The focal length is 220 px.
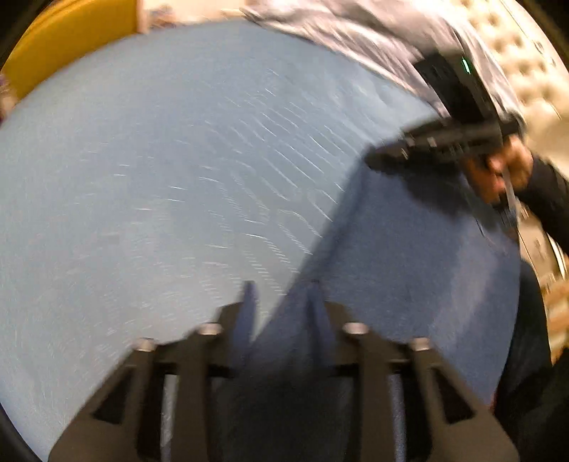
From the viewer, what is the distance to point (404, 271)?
0.511 ft

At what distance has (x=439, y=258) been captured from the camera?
17.3 centimetres

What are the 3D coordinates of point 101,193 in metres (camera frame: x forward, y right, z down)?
(0.152, -0.171, -0.038)

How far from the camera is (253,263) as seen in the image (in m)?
0.151

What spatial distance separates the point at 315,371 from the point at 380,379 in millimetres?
75

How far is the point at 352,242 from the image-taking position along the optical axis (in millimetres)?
160

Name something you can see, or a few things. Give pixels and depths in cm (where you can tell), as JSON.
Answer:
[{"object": "light blue quilted bed", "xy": [160, 177], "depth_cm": 17.2}, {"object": "tufted cream headboard", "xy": [526, 64]}, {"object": "dark blue pants", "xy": [408, 269], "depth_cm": 15.7}]

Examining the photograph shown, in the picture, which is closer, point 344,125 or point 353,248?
point 353,248

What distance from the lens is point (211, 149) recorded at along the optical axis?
199mm

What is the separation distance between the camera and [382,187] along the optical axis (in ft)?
0.652

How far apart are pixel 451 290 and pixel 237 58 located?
0.554 meters

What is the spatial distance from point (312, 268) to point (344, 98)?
12.88 inches

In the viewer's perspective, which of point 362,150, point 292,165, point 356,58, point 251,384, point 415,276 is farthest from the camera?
point 356,58

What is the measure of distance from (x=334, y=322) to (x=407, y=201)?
0.565 feet

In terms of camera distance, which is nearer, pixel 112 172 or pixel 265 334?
pixel 265 334

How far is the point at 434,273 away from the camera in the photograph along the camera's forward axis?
163mm

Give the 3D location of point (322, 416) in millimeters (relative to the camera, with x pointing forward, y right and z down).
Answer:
(96, 23, 110)

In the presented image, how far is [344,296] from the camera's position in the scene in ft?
0.453
